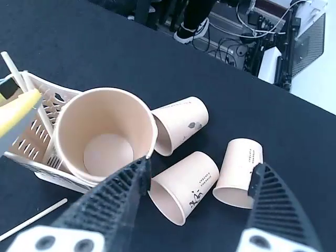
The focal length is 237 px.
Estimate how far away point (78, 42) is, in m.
0.43
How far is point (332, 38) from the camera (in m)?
0.89
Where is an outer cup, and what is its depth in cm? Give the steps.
Position in the image: (239, 170)
Edges: (230, 204), (247, 138)
Size in the image = sqrt((247 - 230)^2 + (204 - 138)^2) = 68 px
Actual size: about 10.6 cm
Distance = focal length * actual size / size in the image = 237 * 10.6 / 68 = 36.9 cm
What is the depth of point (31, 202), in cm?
32.3
